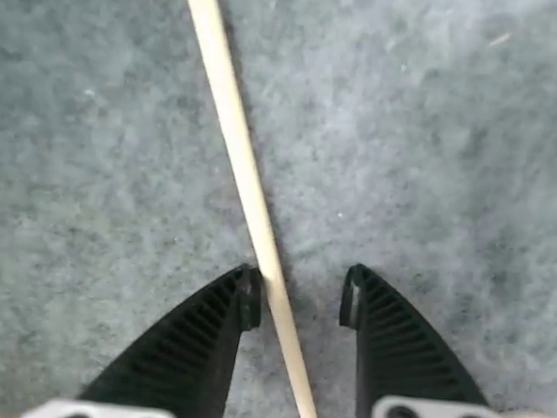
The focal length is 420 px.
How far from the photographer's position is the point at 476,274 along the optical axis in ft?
0.40

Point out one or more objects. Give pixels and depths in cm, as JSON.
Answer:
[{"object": "wooden chopstick", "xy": [237, 143], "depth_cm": 10.6}]

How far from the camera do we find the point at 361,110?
105mm

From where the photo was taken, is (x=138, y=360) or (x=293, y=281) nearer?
(x=138, y=360)

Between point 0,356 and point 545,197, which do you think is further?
point 0,356

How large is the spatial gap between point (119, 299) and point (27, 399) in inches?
2.46

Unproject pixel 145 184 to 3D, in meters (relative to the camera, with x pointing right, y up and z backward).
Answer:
(-0.036, 0.007, -0.116)

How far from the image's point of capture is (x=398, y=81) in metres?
0.10

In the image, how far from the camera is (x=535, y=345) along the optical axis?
13.2 cm

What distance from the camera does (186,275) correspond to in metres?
0.13

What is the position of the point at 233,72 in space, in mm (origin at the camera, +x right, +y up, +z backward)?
(-11, 33, -102)

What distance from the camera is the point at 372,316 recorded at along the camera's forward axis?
0.10 metres

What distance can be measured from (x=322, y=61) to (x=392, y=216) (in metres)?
0.04

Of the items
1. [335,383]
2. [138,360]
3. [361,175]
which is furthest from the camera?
[335,383]

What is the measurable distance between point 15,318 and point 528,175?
0.523 feet

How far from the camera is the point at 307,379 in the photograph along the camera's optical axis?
13.9cm

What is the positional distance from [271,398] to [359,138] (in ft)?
0.32

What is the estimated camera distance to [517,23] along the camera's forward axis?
0.09 metres
